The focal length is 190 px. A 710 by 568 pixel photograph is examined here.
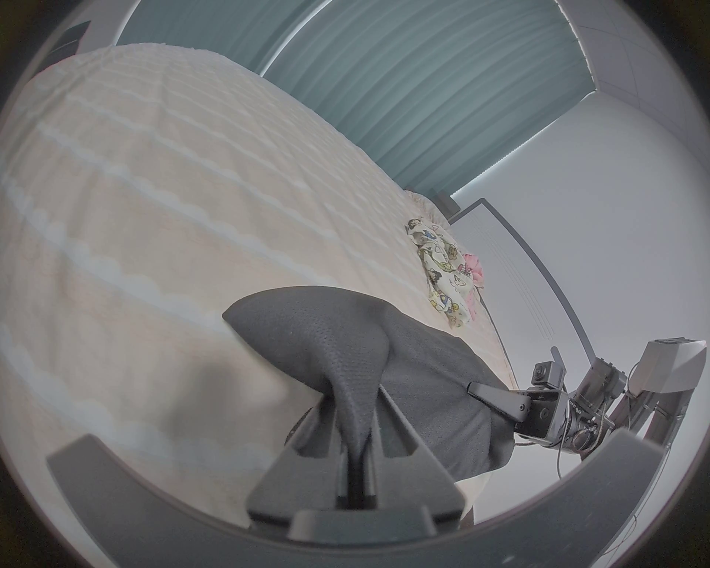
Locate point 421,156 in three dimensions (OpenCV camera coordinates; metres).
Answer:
(0.548, -1.044, 1.334)

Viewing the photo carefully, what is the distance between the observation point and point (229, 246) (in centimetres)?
13.3

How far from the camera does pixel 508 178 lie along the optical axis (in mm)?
1169

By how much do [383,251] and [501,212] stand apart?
138.9 centimetres

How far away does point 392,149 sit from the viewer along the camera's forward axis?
1288 mm

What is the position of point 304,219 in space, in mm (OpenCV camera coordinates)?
(-61, -80, 225)

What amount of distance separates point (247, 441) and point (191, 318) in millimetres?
77

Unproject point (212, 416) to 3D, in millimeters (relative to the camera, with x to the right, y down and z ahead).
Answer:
(-75, 69, 73)

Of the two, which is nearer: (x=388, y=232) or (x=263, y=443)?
(x=263, y=443)

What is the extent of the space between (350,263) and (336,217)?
0.292 ft

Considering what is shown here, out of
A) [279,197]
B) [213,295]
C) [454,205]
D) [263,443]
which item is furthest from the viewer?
[454,205]

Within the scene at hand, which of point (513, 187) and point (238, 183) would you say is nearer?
point (238, 183)

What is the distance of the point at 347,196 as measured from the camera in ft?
1.22

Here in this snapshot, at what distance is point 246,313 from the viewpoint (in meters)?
0.10

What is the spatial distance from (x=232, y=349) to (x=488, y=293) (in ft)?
4.25

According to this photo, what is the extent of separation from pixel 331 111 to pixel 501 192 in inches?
55.31

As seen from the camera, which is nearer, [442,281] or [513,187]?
[442,281]

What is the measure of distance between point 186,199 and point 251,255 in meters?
0.08

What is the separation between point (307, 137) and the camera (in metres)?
0.42

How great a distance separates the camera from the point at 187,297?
0.310ft

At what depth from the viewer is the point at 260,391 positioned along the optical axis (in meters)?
0.10

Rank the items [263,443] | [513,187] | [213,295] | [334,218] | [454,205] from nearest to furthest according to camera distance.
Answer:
[263,443] → [213,295] → [334,218] → [513,187] → [454,205]

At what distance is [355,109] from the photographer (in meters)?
1.03
